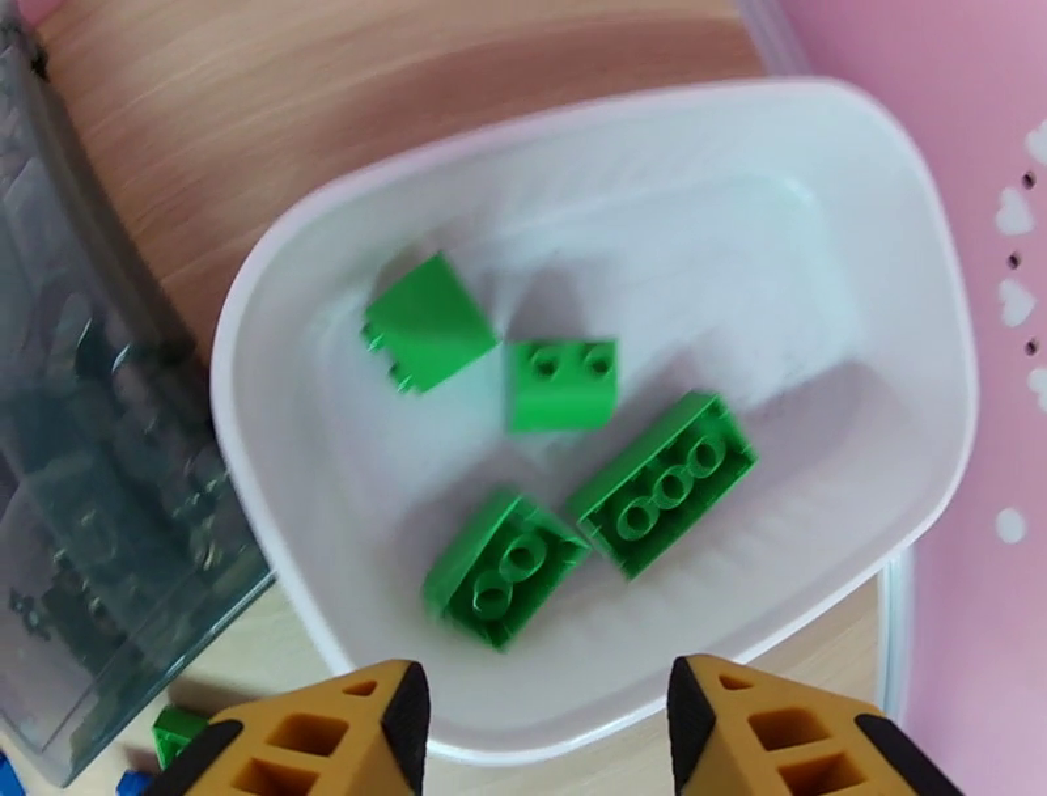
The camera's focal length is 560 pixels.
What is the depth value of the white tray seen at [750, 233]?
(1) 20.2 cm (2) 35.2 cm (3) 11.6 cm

1

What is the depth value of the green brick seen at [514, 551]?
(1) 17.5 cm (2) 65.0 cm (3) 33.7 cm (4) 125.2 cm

1

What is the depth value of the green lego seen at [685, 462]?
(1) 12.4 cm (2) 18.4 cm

2

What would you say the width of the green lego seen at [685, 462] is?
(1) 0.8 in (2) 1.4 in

2

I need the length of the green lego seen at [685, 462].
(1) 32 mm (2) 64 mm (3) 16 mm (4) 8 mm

2

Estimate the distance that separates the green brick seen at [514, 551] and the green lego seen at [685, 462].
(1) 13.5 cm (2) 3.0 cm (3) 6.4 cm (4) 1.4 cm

3

